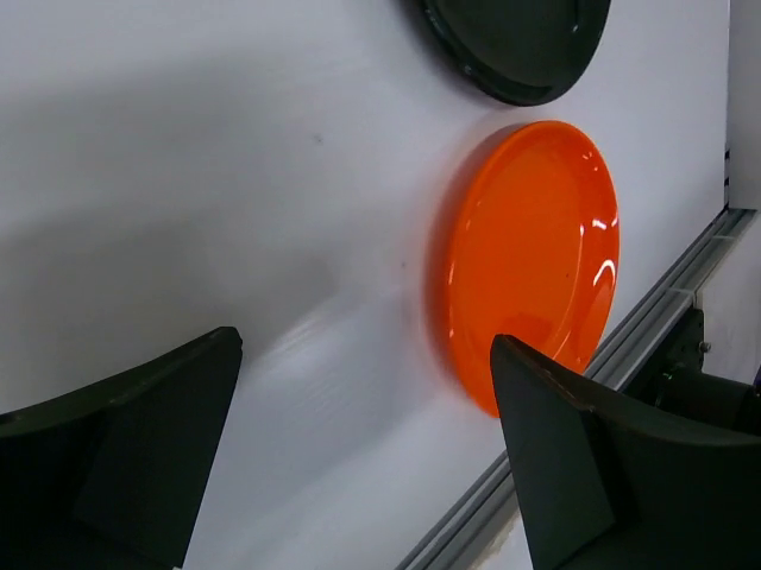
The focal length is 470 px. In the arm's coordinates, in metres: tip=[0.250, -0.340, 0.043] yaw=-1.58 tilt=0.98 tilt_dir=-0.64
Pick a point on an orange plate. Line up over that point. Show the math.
Orange plate: at (532, 255)
Where the gripper would land: (313, 326)
Offset right in the image: about 0.132 m
Offset up in the image: about 0.020 m
Image right, in the arm's axes = (cos(yaw), sin(yaw)) = (cos(-1.58), sin(-1.58)) = (-0.009, -1.000)
Image up, in the arm's axes = (-sin(yaw), cos(yaw)) = (1.000, -0.009)
Move = offset right * image right + offset up * image up = 0.132 * (-0.009, -1.000) + 0.020 * (1.000, -0.009) = (0.019, -0.132) m
Target = tip + move = (0.250, -0.340) + (0.019, -0.132) = (0.269, -0.472) m
Length of the move = sqrt(0.019^2 + (-0.132)^2) = 0.133 m
Lined up before moving (within 0.02 m)? 0.133 >= 0.02, so no
